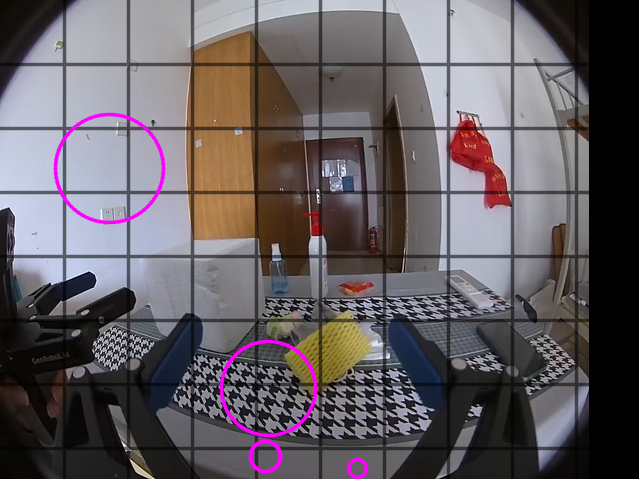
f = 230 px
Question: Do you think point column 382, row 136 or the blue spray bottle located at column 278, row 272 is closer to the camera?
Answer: blue spray bottle located at column 278, row 272

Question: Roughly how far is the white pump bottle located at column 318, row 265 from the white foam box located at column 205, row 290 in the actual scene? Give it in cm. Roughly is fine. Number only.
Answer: 27

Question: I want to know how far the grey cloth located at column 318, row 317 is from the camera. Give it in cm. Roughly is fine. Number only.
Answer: 34

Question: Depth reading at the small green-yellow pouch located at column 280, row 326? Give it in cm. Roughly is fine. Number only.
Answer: 35

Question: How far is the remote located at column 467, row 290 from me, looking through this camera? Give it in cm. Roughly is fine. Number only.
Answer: 41

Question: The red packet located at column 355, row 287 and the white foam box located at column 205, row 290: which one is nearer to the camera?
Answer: white foam box

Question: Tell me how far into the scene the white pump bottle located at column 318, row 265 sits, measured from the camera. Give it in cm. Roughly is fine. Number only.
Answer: 50

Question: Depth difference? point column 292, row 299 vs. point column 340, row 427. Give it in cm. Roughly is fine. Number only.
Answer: 35

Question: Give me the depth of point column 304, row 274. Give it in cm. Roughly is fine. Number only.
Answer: 297

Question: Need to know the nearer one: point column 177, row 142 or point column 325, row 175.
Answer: point column 177, row 142

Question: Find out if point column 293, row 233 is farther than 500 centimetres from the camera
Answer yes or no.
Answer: No.

